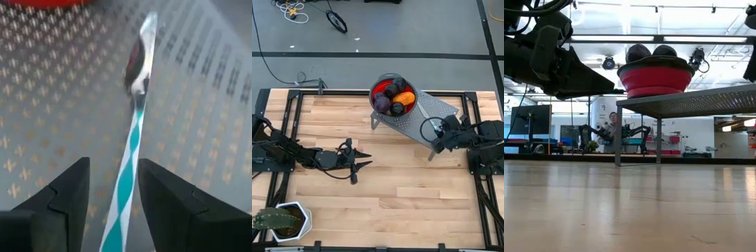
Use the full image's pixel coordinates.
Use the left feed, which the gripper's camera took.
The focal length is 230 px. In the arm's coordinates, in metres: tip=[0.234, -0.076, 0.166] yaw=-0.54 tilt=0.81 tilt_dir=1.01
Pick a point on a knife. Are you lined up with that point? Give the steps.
Knife: at (135, 119)
Going straight down, the gripper lands at: (113, 181)
Error right in the image ≈ 0.017 m
Error up in the image ≈ 0.043 m
Image right, in the arm's axes = (cos(yaw), sin(yaw)) = (cos(-0.54), sin(-0.54)) = (0.858, -0.514)
Image up, in the arm's axes = (-sin(yaw), cos(yaw)) = (0.514, 0.858)
Move = error right * image right + error up * image up = 0.017 * (0.858, -0.514) + 0.043 * (0.514, 0.858) = (0.037, 0.028) m
Target = tip + move = (0.234, -0.076) + (0.037, 0.028) = (0.271, -0.048) m
Length of the move = sqrt(0.037^2 + 0.028^2) = 0.046 m
Lined up (within 0.02 m)? 0.046 >= 0.02, so no
